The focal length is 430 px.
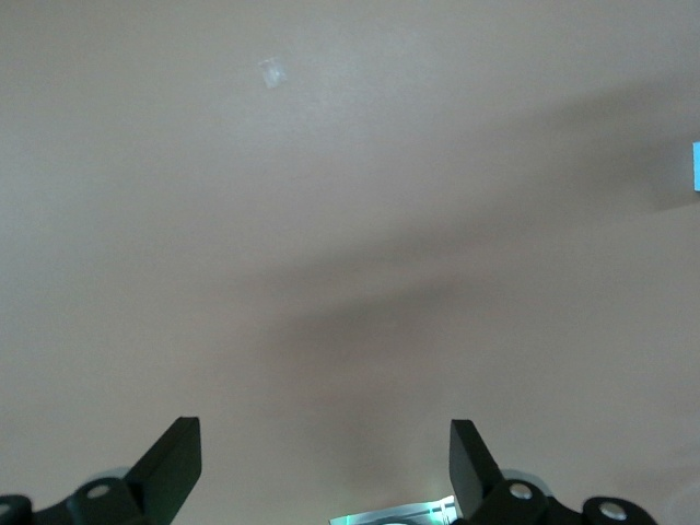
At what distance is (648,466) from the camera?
642 millimetres

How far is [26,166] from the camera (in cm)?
51.5

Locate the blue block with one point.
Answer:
[697, 166]

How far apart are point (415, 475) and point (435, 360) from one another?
0.198 meters

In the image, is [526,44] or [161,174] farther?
[161,174]

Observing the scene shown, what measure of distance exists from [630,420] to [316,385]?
0.465 m

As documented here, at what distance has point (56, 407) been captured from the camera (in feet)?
2.006

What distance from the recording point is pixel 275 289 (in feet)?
1.839

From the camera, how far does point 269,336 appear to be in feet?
1.902

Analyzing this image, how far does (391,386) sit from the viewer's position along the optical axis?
0.602 metres

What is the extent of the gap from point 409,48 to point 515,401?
0.492m

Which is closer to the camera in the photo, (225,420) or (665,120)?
(665,120)

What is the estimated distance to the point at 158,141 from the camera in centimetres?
50.7

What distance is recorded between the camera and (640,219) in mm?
535

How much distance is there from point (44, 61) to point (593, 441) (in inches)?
34.68

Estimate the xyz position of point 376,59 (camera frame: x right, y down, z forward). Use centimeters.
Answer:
(2.7, -23.7, 48.2)

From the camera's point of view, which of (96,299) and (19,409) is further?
(19,409)

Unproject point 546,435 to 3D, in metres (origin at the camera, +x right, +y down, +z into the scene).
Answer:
(0.287, 0.251, 0.626)
